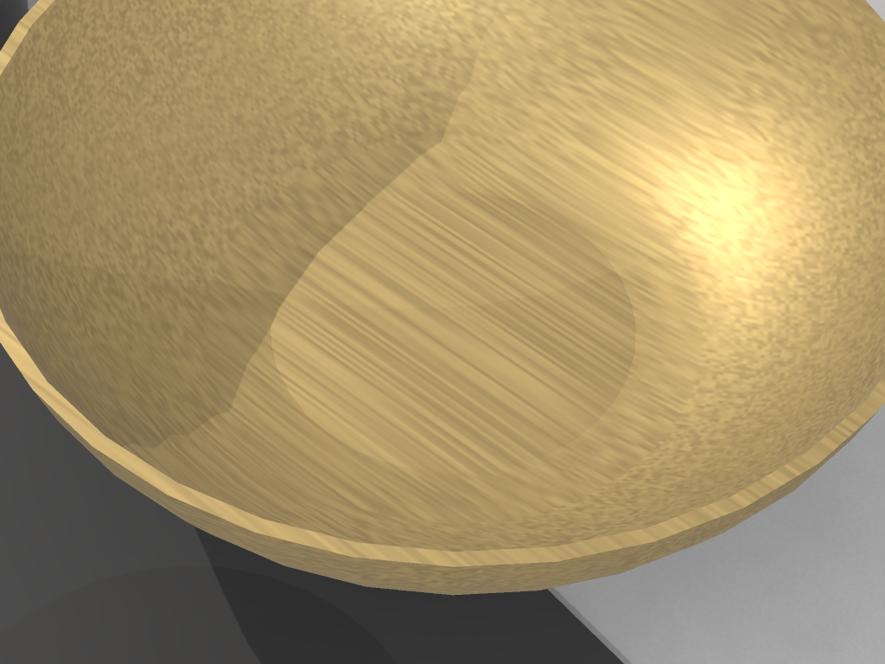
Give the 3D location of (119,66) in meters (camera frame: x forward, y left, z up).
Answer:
(0.435, 0.071, 0.059)

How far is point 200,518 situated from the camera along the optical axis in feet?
1.117

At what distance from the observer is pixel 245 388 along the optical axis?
1.375ft

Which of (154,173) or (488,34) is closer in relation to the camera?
(154,173)

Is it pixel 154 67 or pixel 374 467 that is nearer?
pixel 374 467

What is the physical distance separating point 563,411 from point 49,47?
134 mm

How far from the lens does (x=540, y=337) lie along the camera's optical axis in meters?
0.431

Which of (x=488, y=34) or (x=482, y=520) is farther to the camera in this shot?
(x=488, y=34)

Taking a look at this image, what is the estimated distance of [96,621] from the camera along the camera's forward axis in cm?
38.8

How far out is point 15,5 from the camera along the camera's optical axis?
485 mm

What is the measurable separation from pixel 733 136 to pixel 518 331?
68mm

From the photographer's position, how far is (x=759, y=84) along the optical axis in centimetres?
44.3

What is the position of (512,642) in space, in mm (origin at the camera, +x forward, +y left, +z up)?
(387, -14, -61)

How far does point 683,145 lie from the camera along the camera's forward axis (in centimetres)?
45.3

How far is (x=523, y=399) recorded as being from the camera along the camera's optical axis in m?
0.420

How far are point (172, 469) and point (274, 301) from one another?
0.067 meters

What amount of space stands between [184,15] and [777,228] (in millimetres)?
141
